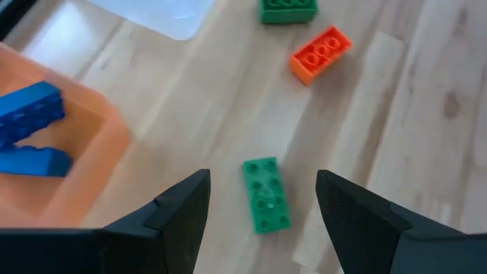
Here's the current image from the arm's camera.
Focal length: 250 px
### Tell me, which is farther from the gripper's fingertips: the small green studded plastic brick at (261, 168) or the blue block at (31, 106)?
blue block

### The small green studded plastic brick at (261, 168) is where the orange bin at (42, 201) has to end up. Which way does it move, left or right?
right

### For reaching the orange bin at (42, 201), does the blue block at (31, 106) go up or down in the picture?
down

